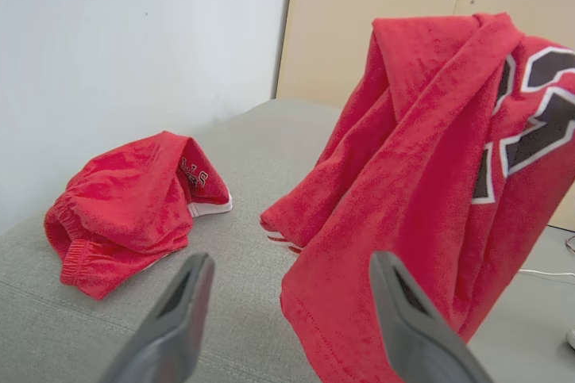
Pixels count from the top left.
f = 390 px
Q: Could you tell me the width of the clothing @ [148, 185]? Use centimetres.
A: 18.4
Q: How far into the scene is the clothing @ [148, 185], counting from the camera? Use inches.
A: 14.8
